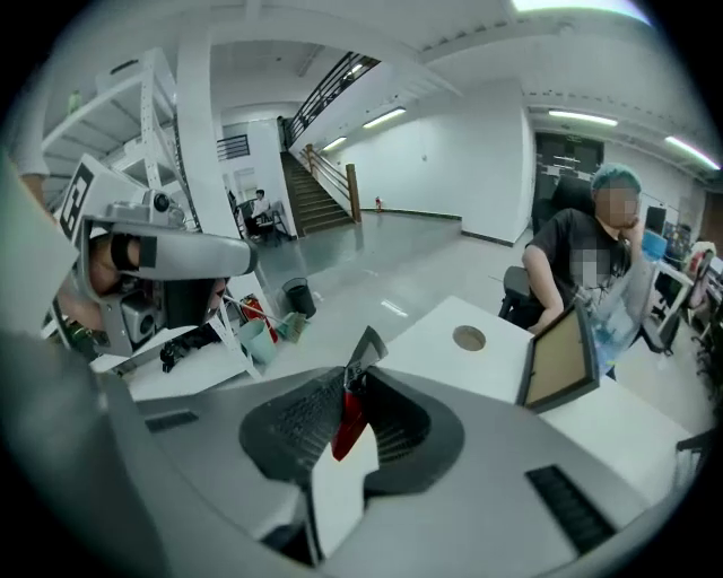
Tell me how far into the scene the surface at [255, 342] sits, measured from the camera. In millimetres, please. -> About 1038 mm.
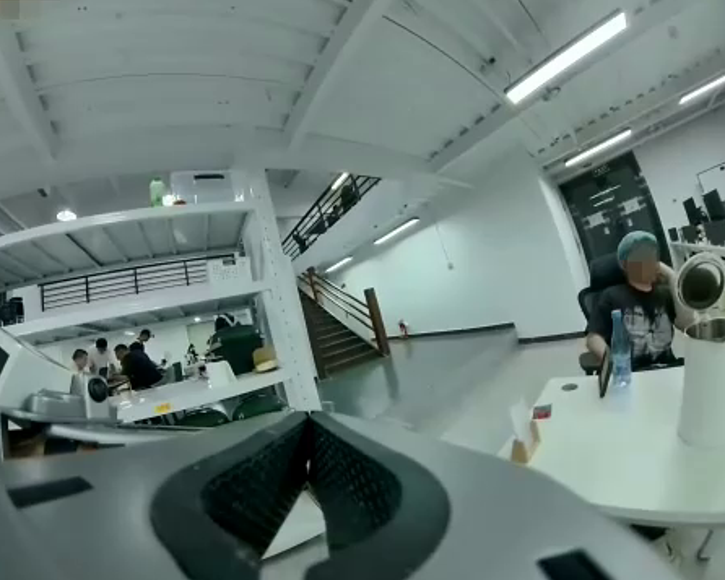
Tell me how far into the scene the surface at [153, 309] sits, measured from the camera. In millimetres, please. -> About 863 mm.
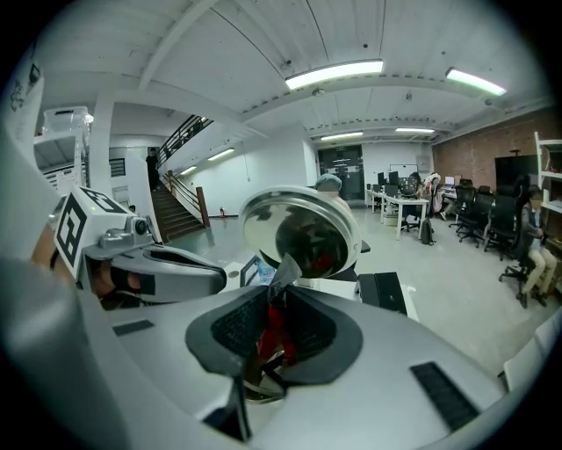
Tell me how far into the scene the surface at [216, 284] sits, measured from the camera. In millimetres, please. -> About 108 mm.
